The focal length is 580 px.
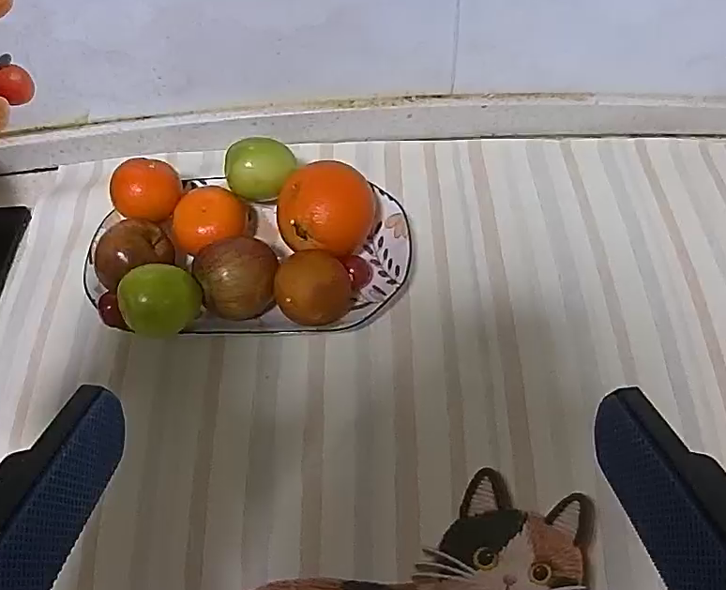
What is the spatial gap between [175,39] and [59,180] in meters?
0.214

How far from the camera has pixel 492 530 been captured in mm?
363

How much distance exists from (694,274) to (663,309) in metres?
0.054

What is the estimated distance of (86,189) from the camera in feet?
1.781

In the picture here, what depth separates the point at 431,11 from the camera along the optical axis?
0.449 m

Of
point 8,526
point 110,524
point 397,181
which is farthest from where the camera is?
point 397,181

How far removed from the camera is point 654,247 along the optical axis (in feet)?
1.563

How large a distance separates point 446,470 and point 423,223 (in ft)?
0.714

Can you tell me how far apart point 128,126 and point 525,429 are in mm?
462

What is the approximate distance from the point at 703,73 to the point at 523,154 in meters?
0.219

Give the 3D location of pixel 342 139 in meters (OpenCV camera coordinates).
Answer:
(-0.020, -0.153, 0.557)

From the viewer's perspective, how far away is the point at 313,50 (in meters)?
0.482

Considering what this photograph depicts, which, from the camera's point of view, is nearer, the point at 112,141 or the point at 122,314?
the point at 122,314

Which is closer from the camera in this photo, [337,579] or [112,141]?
[337,579]

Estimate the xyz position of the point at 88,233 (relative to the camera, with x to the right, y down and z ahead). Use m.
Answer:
(-0.265, -0.055, 0.514)

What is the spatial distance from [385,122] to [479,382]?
268 mm

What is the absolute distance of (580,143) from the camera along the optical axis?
21.57 inches

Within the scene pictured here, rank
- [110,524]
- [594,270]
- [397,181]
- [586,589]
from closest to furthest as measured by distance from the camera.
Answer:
[586,589] < [110,524] < [594,270] < [397,181]

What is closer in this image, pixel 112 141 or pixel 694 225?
pixel 694 225

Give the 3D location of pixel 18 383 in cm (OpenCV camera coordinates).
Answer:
(-29.4, 8.4, 43.1)

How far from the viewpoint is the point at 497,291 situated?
0.464m

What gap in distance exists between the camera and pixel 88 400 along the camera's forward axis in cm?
10.5

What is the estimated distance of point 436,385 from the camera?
1.388 feet
